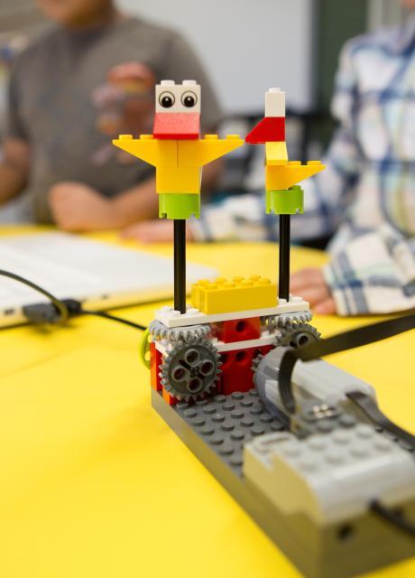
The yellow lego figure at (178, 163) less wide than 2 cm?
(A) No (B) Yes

(A)

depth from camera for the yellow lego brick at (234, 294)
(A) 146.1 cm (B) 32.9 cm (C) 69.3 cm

(B)

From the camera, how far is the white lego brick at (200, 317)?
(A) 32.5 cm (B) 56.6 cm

(A)

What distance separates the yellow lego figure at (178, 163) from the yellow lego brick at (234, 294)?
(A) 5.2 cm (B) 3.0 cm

(A)

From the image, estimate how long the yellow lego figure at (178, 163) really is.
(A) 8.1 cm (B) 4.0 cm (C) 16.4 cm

(A)

